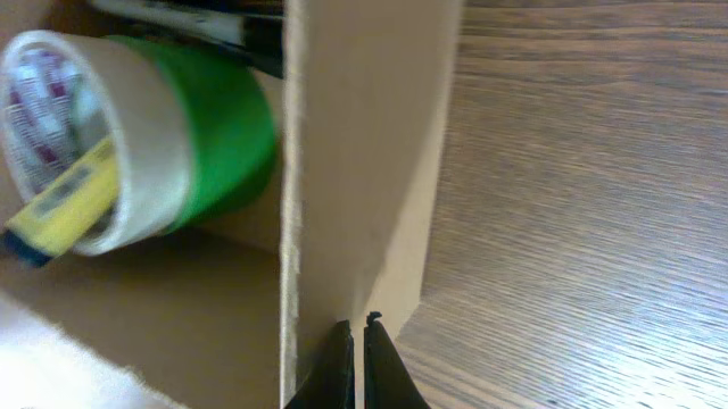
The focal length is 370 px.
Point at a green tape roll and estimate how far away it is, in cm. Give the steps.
Position in the image: (213, 84)
Opposite edges: (181, 46), (231, 209)
Apparent span = sqrt((231 - 181)^2 + (209 - 46)^2) = 170 px
Physical span ≈ 8.0 cm
Distance = focal length * physical span / apparent span = 370 * 8.0 / 170 = 17.4 cm
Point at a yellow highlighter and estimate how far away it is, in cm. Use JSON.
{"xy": [43, 231], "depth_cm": 14.5}
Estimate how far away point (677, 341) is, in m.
0.133
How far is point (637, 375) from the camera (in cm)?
14.2
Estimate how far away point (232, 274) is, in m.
0.195
